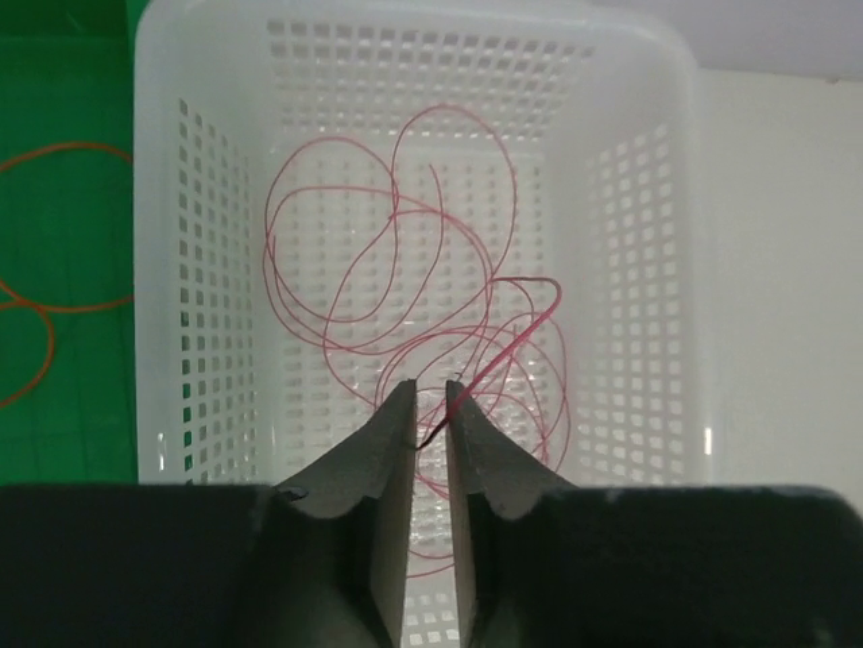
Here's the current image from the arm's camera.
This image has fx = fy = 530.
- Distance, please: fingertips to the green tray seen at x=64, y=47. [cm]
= 31.6
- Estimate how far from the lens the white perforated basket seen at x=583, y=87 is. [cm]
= 29.4
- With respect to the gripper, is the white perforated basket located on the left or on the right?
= right
